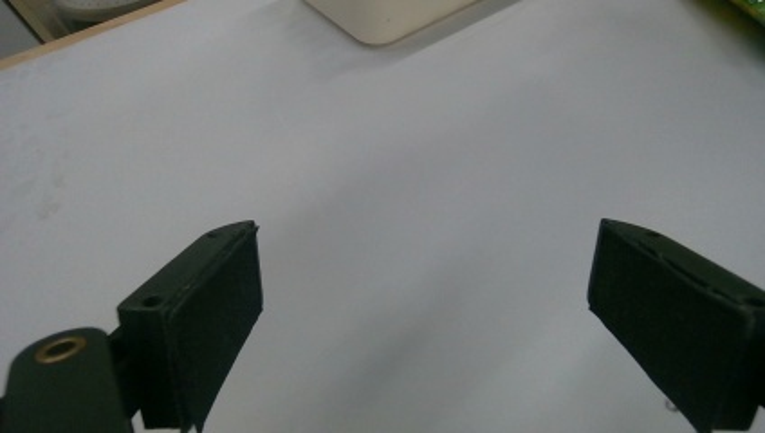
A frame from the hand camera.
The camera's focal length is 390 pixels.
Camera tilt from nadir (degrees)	35 degrees
